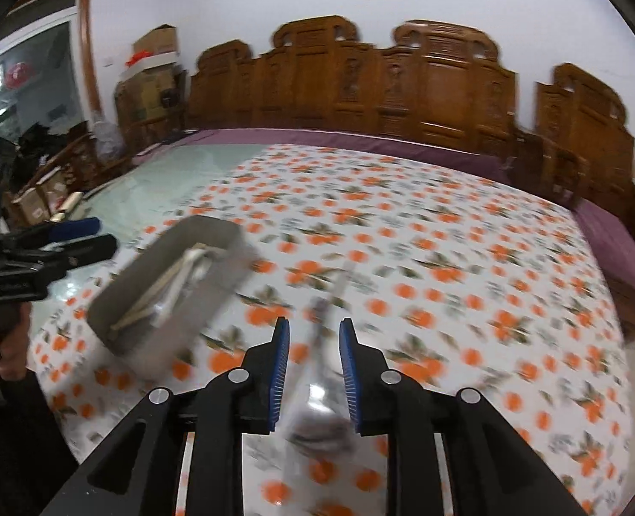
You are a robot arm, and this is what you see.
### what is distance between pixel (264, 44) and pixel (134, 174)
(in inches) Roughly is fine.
Estimated: 46 in.

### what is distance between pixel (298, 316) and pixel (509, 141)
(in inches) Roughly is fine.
Estimated: 48 in.

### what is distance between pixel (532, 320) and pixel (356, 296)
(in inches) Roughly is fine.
Estimated: 9 in.

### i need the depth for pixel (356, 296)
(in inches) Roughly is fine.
Depth: 11 in.

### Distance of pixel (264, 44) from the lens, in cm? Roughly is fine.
Approximately 119 cm.

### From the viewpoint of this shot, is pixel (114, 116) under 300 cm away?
yes

